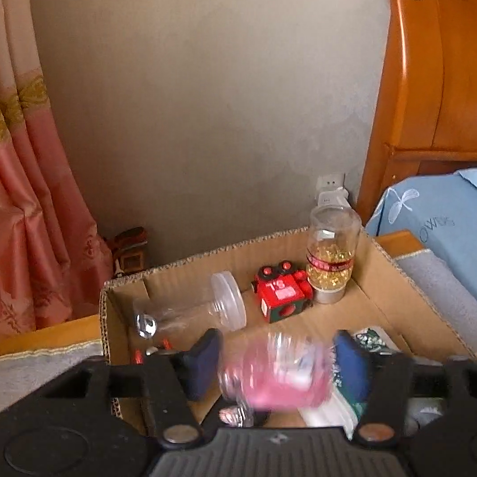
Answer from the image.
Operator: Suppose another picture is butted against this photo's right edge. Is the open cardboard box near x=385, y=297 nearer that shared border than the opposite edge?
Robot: yes
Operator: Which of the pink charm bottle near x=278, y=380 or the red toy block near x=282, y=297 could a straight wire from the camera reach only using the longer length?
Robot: the red toy block
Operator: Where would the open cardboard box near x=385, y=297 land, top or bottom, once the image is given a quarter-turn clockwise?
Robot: bottom
